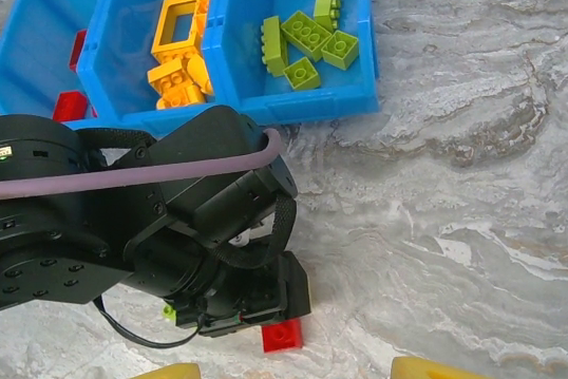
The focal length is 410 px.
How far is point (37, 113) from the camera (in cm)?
53.7
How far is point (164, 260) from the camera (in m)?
0.239
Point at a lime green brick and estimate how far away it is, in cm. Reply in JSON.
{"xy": [339, 51], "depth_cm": 45.9}
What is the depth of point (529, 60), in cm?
41.8
